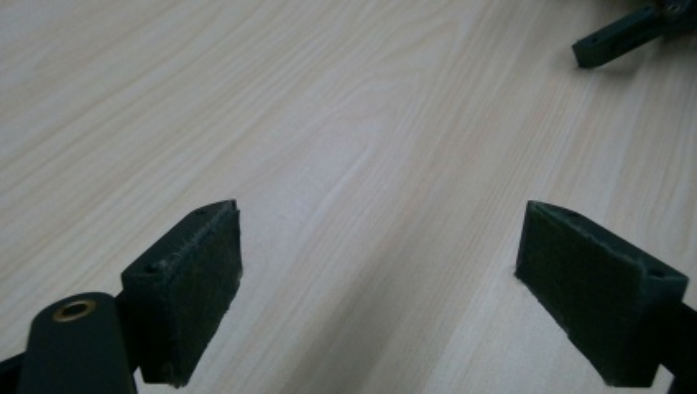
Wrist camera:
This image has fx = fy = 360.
The straight-line distance between the surface at (316, 312) and the surface at (7, 110) is 0.203 meters.
In camera coordinates, the surface at (7, 110) has a depth of 0.195 meters.
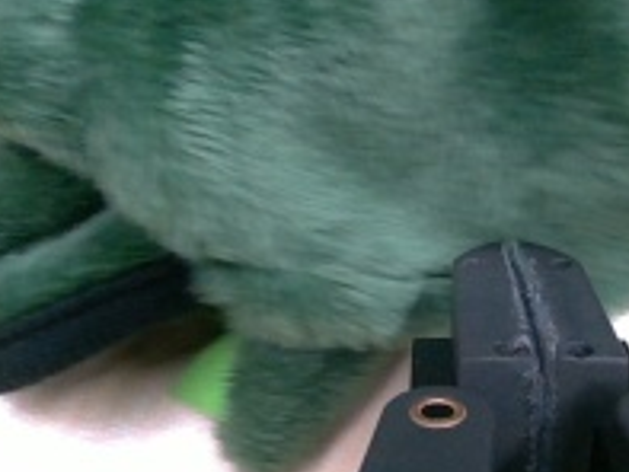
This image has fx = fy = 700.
The straight-line distance between the surface at (135, 183) and the surface at (407, 428) is 0.060 meters.
In camera coordinates, the surface at (135, 183) has a depth of 0.108 meters.
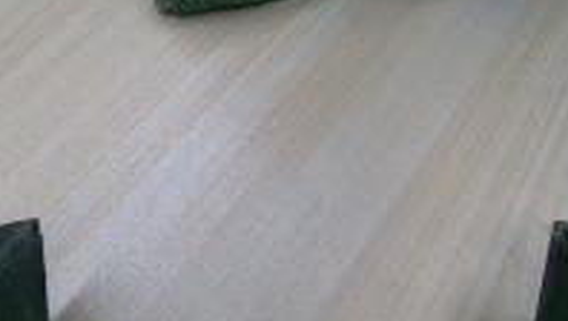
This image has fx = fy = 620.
The straight-line distance between the surface at (322, 267) and the surface at (428, 150) is 0.034 meters.
In camera coordinates, the surface at (282, 184) has a depth of 0.119 meters.
